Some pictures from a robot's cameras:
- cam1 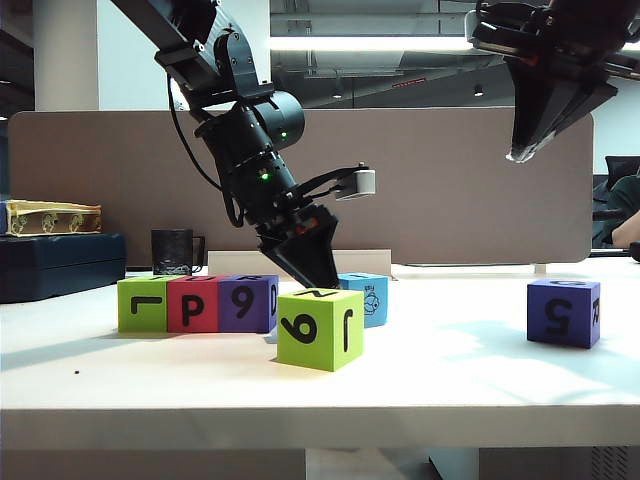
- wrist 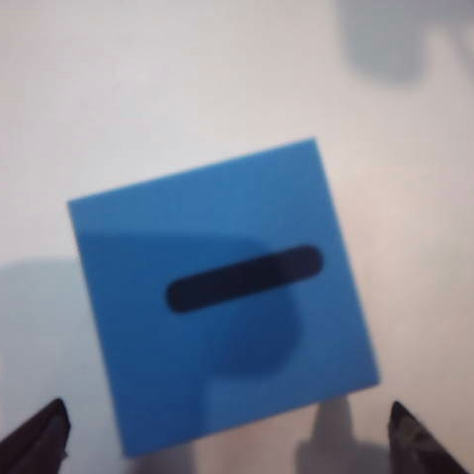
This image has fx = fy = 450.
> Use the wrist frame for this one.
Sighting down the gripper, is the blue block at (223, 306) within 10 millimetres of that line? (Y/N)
N.
